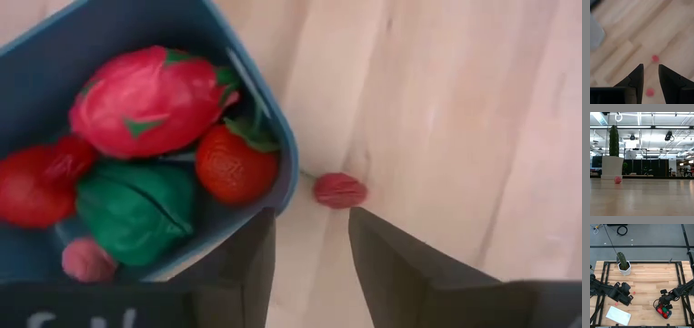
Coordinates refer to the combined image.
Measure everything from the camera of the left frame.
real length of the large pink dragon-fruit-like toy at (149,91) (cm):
7.7
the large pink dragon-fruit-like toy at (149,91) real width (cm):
4.6
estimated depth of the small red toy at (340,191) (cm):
16.0
